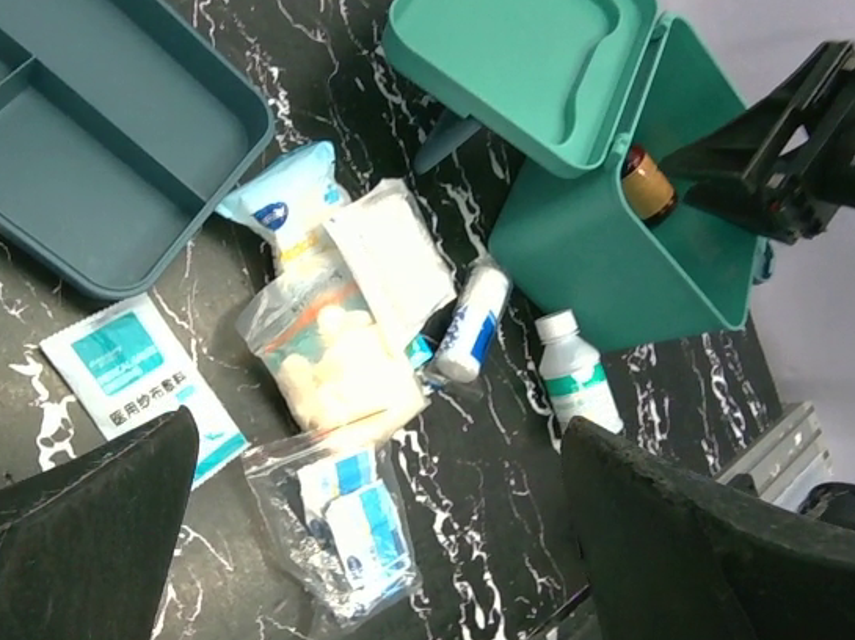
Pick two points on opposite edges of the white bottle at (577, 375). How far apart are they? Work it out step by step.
Actual span ≈ 4.2 cm
Endpoints: (546, 386), (601, 368)
Span in pixels = √((601 − 546)² + (386 − 368)²) = 58 px
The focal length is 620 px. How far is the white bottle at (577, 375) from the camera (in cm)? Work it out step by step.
Distance = focal length × actual span / span in pixels = 620 × 4.2 / 58 = 44.9 cm
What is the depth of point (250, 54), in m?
0.389
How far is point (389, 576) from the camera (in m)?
0.354
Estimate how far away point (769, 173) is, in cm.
39.7
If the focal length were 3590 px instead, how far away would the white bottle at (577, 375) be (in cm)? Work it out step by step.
Distance = focal length × actual span / span in pixels = 3590 × 4.2 / 58 = 260.0 cm
